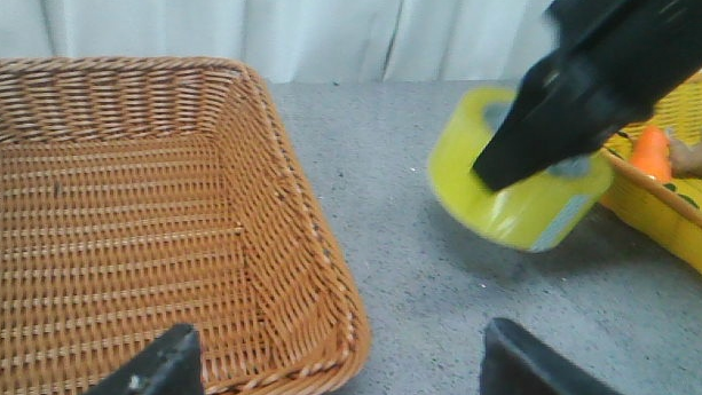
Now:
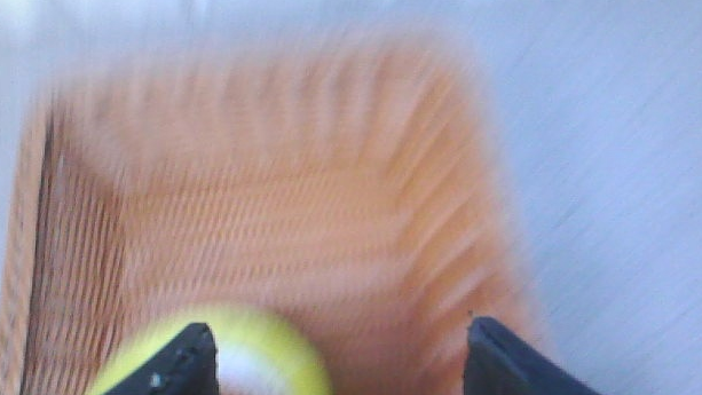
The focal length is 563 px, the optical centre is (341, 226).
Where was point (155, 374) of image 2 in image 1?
on the gripper
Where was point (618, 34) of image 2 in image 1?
[385, 81]
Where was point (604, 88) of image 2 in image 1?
[376, 105]
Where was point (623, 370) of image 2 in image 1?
[390, 237]
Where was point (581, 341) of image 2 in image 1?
[360, 223]
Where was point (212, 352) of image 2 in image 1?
on the gripper
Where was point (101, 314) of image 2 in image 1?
out of view
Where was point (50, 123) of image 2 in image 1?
out of view
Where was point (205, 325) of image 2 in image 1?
on the gripper
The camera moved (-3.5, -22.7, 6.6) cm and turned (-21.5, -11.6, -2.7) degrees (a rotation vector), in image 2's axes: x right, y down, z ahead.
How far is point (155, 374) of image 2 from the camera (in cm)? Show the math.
Match in image 1: it moves with the camera, so can't triangulate
Depth ≈ 8.6 cm
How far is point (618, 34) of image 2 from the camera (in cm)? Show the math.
Match in image 1: (385, 81)
Lens distortion: small
Corrected for the turn = (385, 81) rotated by (21.5, 11.6, 2.7) degrees = (540, -190)
Shift in y = -190 - 34 = -224 px
Pixels from centre = -190 - 226 = -416 px
Depth = (focal length × move down - pixels from centre × move ahead) / shift = (563 × (-22.7) - (-416) × 6.6) / (-224) = (-12780.1 - (-2745.6)) / (-224) = -10034.5 / (-224) = 44.8 cm
